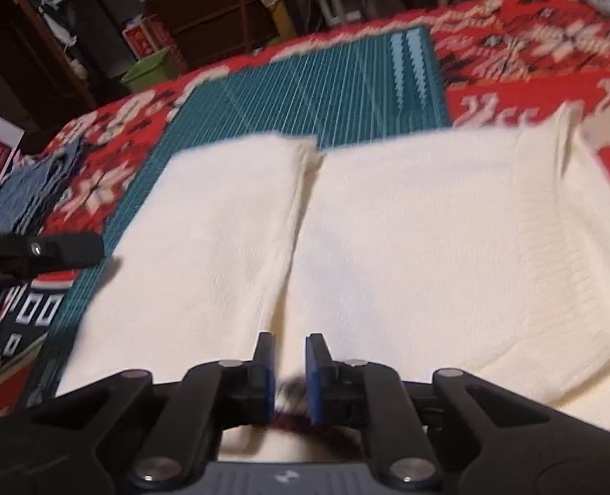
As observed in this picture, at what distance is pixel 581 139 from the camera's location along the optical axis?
211 mm

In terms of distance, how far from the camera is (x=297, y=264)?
0.733 feet

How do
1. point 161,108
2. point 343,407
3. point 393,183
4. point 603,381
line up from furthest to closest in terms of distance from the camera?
point 161,108 → point 393,183 → point 603,381 → point 343,407

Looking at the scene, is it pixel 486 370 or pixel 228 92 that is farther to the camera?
pixel 228 92

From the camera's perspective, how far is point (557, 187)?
194 mm

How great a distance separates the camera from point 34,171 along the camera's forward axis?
0.48 metres

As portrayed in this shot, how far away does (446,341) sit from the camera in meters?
0.17

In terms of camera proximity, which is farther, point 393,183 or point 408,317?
point 393,183

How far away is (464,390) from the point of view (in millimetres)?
83

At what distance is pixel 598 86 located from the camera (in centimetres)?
25.3

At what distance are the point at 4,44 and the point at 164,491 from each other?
118.68 inches

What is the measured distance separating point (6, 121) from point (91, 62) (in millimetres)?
676

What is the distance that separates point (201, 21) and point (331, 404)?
1.95 metres

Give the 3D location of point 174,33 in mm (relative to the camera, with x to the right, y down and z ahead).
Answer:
(-589, -980, 1755)

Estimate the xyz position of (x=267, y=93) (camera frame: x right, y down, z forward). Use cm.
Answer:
(-3.7, -15.8, 42.4)

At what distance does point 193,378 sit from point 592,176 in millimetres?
217

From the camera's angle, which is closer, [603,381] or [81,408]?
[81,408]

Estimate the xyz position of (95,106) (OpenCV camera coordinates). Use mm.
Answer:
(-1081, -731, 1980)

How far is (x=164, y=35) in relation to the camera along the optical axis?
181.6 cm

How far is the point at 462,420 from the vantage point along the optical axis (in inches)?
2.75

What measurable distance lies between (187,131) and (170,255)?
225 mm

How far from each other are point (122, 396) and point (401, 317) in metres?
0.13

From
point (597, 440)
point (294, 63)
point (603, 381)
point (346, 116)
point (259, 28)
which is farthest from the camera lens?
point (259, 28)
